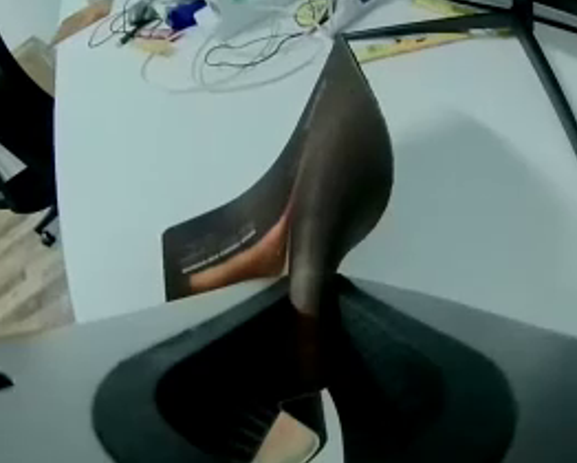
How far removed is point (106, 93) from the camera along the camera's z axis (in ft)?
1.516

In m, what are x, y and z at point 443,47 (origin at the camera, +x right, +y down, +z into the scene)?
(0.172, -0.192, 0.299)

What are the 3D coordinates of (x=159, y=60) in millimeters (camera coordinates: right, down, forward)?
(-211, -256, 461)

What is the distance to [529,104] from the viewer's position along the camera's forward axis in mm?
239

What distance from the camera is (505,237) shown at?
0.682ft

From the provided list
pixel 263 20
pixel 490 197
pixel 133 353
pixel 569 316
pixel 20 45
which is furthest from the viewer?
pixel 20 45

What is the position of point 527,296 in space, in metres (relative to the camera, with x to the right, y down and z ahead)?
(0.147, 0.050, 0.189)

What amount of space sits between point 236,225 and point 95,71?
0.486 m

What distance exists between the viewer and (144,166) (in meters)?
0.348

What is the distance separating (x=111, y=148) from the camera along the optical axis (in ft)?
1.258

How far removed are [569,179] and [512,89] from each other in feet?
0.346

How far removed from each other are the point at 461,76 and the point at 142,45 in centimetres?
53.7

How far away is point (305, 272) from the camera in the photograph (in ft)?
0.362

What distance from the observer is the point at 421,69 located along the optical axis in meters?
0.295

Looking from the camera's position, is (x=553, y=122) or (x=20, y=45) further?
(x=20, y=45)

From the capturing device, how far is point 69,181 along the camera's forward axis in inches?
14.89

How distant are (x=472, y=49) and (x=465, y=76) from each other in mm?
48

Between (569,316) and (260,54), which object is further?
(260,54)

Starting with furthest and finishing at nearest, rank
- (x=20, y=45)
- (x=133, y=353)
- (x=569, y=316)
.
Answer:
(x=20, y=45), (x=569, y=316), (x=133, y=353)

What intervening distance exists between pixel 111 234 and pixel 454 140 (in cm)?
32.7

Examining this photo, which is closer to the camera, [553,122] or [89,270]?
[553,122]

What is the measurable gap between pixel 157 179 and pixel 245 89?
144 mm

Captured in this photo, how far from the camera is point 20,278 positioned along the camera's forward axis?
1455 mm
